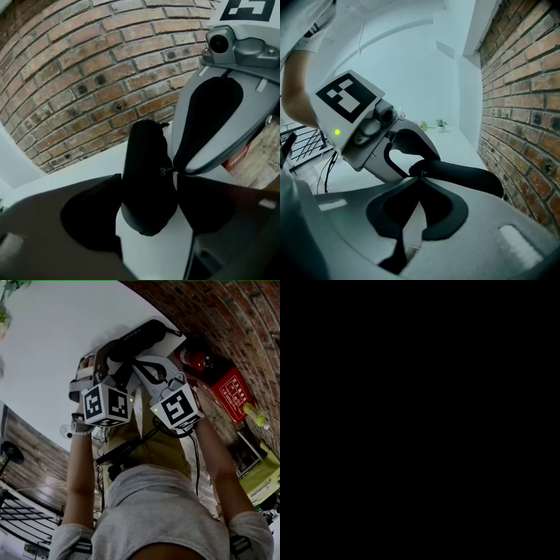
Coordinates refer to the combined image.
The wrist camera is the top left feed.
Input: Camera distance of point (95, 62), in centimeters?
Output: Roughly 27.3 cm.
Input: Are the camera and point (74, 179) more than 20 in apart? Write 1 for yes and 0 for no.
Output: 0
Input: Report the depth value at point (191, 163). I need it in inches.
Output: Roughly 2.8 in.
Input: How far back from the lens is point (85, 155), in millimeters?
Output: Roughly 480 mm.
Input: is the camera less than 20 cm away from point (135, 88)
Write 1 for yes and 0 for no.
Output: 0
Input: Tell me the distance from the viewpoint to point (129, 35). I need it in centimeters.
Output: Roughly 24.2 cm.
